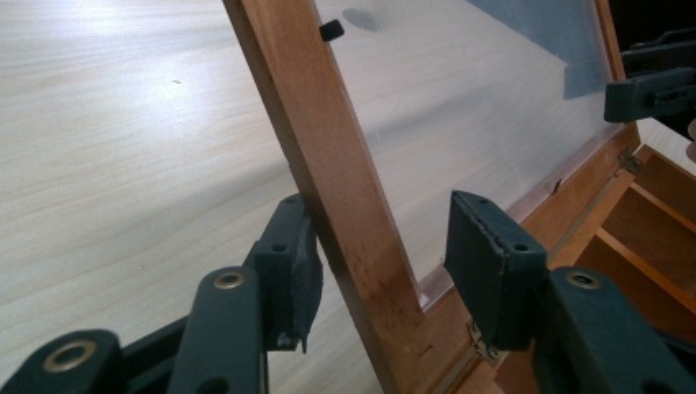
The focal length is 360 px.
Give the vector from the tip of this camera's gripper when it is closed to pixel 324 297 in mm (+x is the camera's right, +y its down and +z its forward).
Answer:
(-20, 38, 49)

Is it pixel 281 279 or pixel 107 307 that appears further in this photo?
pixel 107 307

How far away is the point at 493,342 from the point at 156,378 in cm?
6.5

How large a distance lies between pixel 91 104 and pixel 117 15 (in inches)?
4.15

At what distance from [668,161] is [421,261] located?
0.773 feet

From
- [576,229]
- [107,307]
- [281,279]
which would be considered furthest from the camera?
[576,229]

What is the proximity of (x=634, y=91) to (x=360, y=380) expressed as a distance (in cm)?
21.1

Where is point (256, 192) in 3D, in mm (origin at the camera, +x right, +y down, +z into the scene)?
(-49, -2, 190)

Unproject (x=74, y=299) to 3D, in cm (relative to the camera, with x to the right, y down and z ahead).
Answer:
(-10.4, 3.9, 13.4)

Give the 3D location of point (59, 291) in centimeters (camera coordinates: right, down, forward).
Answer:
(-10.9, 3.6, 13.4)

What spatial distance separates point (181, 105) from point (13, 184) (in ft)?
0.299

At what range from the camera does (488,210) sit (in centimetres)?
8.6

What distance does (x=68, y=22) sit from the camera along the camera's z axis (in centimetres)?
23.9

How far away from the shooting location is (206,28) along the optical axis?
0.281 meters

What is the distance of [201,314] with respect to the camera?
0.061 meters

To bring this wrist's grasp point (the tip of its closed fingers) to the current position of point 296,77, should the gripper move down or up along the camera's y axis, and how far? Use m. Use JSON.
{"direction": "up", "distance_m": 0.033}

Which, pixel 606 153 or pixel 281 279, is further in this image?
pixel 606 153

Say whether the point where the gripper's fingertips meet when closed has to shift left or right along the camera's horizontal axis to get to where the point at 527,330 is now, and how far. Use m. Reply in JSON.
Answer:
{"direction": "right", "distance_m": 0.027}

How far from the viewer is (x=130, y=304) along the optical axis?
138 millimetres

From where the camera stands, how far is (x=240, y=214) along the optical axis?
179mm

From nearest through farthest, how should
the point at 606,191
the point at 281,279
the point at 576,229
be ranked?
the point at 281,279
the point at 576,229
the point at 606,191

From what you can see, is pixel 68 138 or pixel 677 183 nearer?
pixel 68 138

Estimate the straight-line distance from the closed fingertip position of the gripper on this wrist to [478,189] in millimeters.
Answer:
52

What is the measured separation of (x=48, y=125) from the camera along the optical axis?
0.181m

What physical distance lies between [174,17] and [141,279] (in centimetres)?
22.9

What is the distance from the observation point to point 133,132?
0.193 metres

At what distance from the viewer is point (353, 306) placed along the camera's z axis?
0.086m
